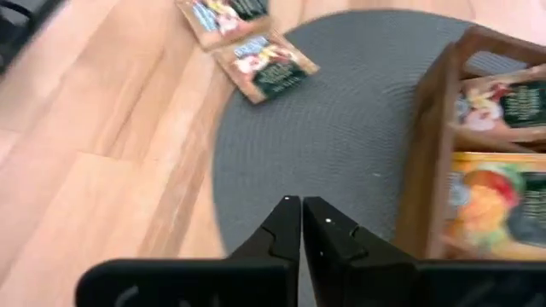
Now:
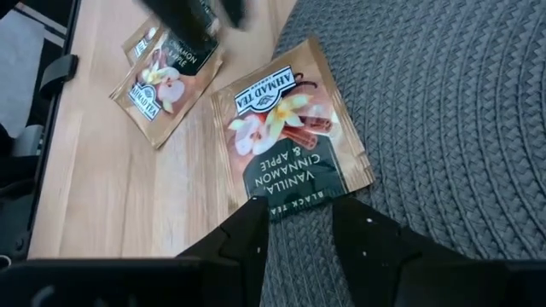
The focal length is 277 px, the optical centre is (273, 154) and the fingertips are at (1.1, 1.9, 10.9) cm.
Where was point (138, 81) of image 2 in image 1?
[203, 4]
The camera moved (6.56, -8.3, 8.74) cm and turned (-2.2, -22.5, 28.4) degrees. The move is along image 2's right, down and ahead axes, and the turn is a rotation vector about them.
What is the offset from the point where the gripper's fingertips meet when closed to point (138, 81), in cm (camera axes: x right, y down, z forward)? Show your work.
Match in image 1: (203, 4)
Lens distortion: small
Without the rotation = (203, 4) rotated by (2.2, 22.5, -28.4) degrees = (246, 24)
Shift in x = 246 − 138 = 108 px
Pixels from centre = 246 − 273 = -27 px
Depth = (focal length × move right − pixels from centre × move ahead) ÷ shift = (277 × 6.56 − (-27) × 8.74) ÷ 108 = (1817.12 − (-235.98)) ÷ 108 = 2053.1 ÷ 108 = 19.0 cm
Right of the camera = (x − centre x) × depth ÷ focal length = (138 − 273) × 19.0 ÷ 277 = -9.3 cm
Down from the camera = (y − centre y) × depth ÷ focal length = (81 − 154) × 19.0 ÷ 277 = -5.0 cm
From the fingertips = (right, down, depth) − fingertips = (-9.3, -5.0, 19.0) − (1.1, 1.9, 10.9) = (-10.4, -6.9, 8.1) cm
Would closing now pinch that exact spot? no
